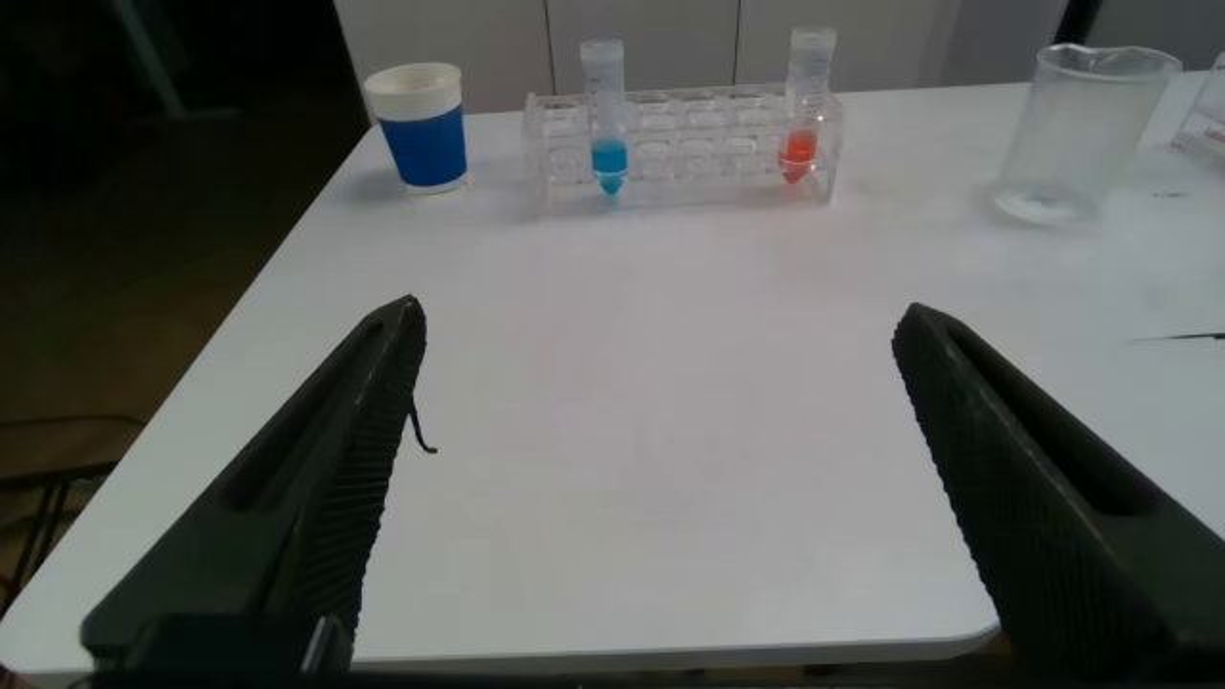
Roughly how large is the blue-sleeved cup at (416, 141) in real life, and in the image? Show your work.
True span ≈ 10.7 cm
Edge pixels: (411, 64), (420, 191)
Span in the image = √((420 − 411)² + (191 − 64)²) = 127 px
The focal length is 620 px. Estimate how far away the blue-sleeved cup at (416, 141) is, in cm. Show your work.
Depth = focal length × true span / span in the image = 620 × 10.7 / 127 = 52.2 cm
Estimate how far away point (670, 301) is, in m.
0.41
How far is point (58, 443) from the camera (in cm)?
139.5
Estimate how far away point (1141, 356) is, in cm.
34.4
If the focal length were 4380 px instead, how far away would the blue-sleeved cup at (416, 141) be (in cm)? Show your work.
Depth = focal length × true span / span in the image = 4380 × 10.7 / 127 = 369.0 cm
